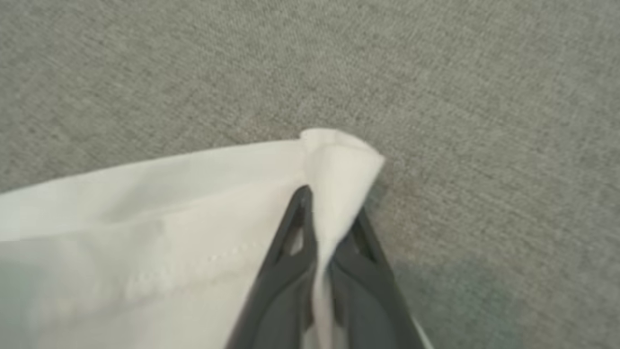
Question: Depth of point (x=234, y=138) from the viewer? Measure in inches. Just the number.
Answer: 4.4

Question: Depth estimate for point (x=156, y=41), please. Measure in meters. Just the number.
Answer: 0.123

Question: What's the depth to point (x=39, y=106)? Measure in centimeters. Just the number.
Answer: 11.6

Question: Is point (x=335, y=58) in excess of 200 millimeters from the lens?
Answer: No.

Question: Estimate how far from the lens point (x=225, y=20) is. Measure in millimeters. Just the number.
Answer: 126

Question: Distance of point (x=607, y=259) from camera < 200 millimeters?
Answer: Yes.

